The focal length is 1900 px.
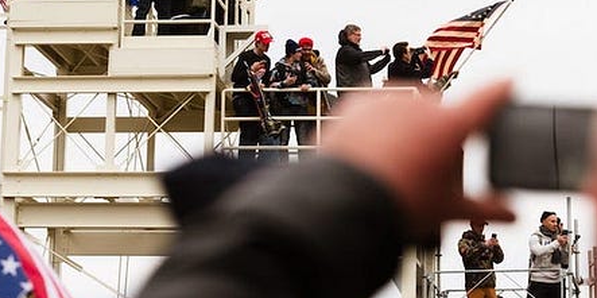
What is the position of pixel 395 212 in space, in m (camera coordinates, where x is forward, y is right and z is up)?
(1.31, 0.07, -0.04)

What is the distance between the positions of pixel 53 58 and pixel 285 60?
3.34m

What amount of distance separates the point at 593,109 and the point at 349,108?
0.19 m

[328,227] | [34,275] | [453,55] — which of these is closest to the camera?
[328,227]

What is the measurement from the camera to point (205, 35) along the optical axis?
25219 mm

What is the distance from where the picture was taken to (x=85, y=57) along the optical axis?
26.0m

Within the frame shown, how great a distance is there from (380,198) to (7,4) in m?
24.5

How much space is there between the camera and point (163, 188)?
143 centimetres

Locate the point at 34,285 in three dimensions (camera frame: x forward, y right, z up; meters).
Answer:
(7.34, -1.01, -0.52)

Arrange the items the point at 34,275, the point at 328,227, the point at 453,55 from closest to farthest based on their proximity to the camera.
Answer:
the point at 328,227 < the point at 34,275 < the point at 453,55

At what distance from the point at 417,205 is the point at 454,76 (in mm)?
23344

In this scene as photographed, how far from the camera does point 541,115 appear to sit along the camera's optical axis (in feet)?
4.68

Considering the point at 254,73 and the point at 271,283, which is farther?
the point at 254,73

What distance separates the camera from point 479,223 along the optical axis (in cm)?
143

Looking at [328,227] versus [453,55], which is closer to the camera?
[328,227]

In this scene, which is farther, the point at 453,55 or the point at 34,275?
the point at 453,55

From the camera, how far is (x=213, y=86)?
979 inches

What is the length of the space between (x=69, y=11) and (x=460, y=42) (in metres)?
5.17

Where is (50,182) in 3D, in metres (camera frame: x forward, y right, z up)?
(24.64, -3.18, -0.43)

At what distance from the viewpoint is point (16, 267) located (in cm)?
729

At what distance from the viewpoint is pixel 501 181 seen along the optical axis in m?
1.43

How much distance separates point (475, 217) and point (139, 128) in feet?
82.1

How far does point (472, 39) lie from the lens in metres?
24.4
